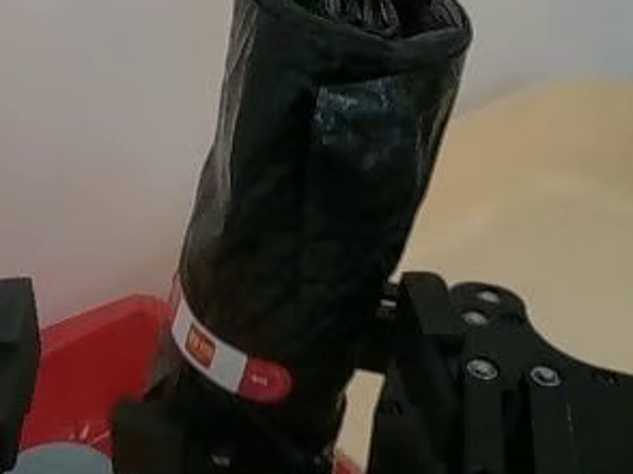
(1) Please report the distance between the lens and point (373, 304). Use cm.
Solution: 15.9 cm
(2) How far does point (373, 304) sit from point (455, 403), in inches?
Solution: 0.9 in
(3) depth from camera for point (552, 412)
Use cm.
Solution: 14.9 cm
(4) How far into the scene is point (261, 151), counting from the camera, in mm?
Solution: 143 mm
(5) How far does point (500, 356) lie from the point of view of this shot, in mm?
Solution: 158 mm
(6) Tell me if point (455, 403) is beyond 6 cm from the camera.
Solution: yes
